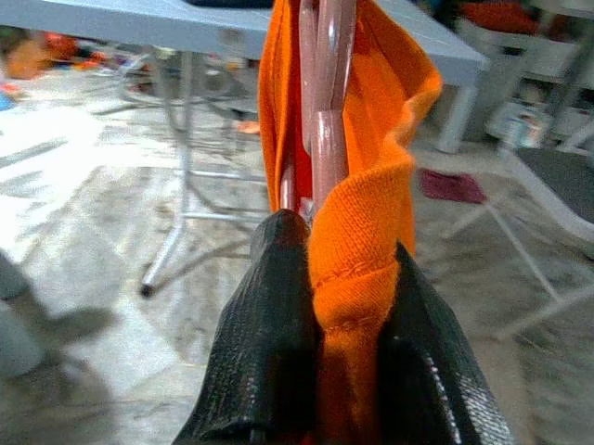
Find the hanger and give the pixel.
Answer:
(320, 102)

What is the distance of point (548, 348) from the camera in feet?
3.440

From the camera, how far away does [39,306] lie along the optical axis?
0.951 metres

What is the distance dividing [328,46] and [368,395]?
0.248 feet

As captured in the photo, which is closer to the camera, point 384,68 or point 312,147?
point 312,147

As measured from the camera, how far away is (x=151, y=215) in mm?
1244

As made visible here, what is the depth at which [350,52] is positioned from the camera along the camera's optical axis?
0.296 feet

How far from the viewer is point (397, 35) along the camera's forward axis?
0.368ft

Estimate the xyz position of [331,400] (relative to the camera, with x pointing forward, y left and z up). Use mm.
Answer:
(57, -5, -28)

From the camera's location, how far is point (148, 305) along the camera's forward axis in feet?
3.228

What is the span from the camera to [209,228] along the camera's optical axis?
122.9 cm

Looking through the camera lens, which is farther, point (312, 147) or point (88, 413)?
point (88, 413)

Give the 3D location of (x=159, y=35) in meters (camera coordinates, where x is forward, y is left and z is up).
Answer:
(0.525, 0.192, 0.255)

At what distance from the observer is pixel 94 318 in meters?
0.942

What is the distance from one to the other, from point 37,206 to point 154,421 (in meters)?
0.832

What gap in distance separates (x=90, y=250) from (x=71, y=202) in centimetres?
25.0

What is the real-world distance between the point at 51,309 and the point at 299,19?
3.535 ft

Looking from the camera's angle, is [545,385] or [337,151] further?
[545,385]
